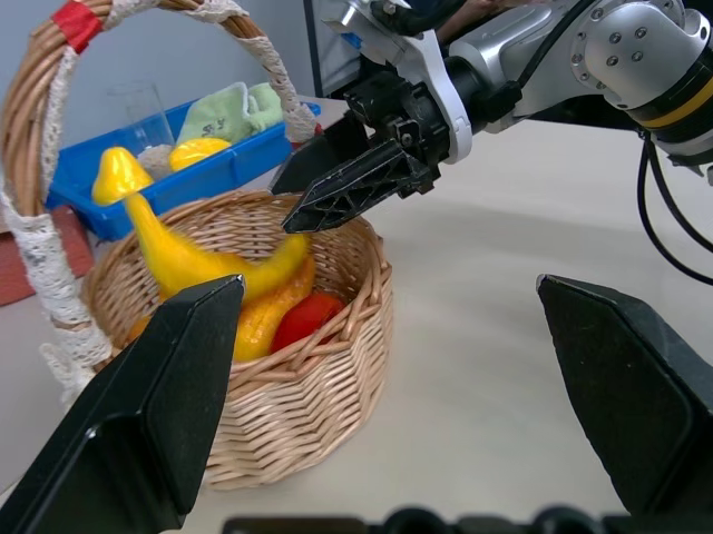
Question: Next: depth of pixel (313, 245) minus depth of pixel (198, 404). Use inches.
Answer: 10.9 in.

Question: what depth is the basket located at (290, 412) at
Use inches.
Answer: 9.1 in.

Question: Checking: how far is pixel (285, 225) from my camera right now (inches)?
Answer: 9.3 in.

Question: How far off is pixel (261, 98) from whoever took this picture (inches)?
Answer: 24.6 in.

